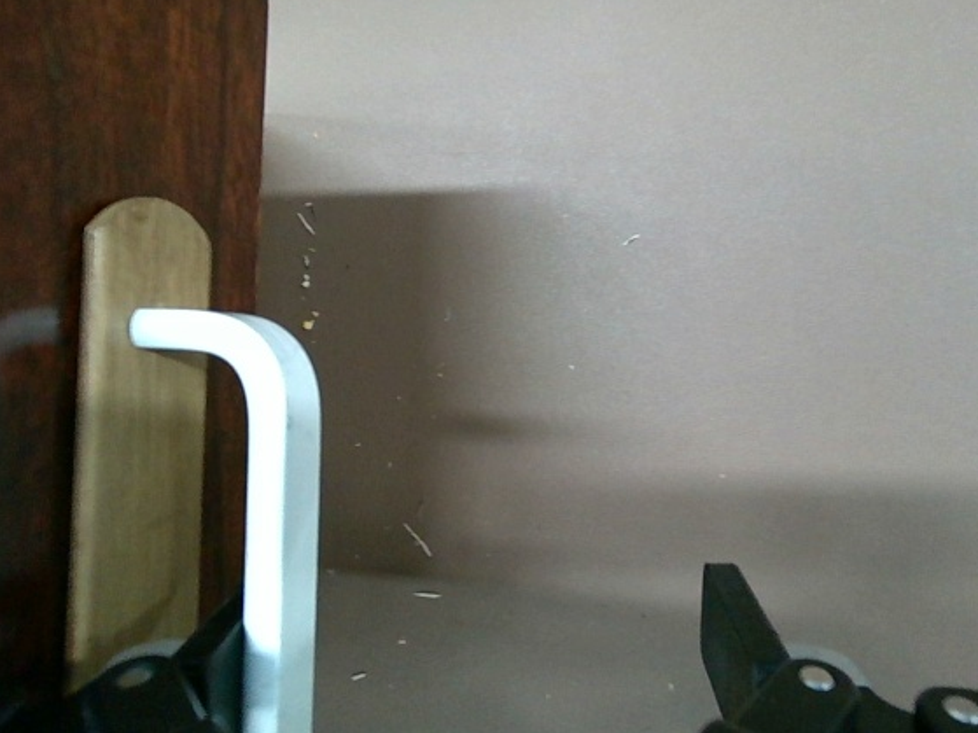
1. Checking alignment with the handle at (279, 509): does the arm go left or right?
left
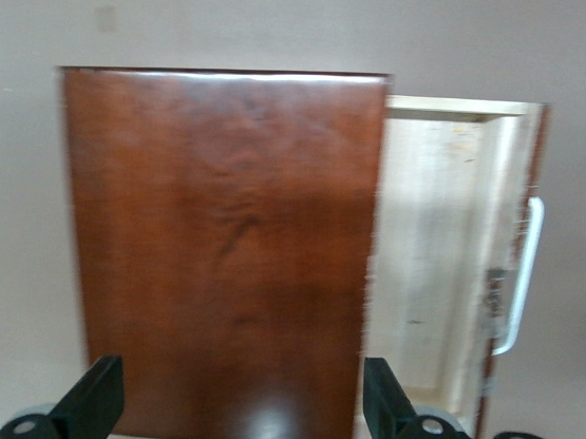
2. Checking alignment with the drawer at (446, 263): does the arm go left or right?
right
